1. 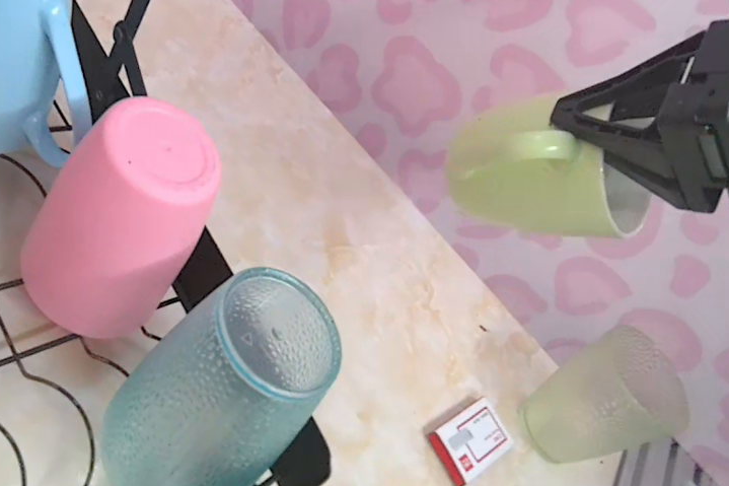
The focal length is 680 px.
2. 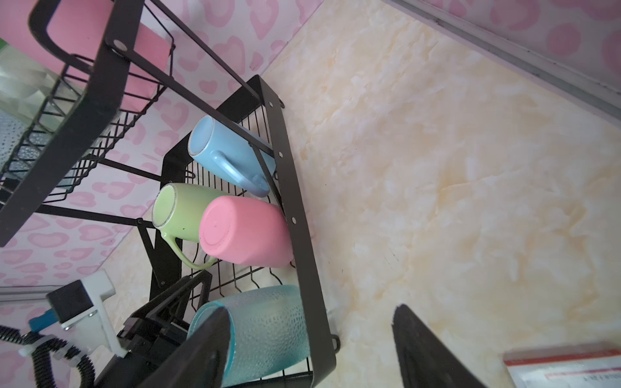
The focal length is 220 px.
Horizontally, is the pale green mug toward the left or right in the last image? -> left
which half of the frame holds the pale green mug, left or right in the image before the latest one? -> right
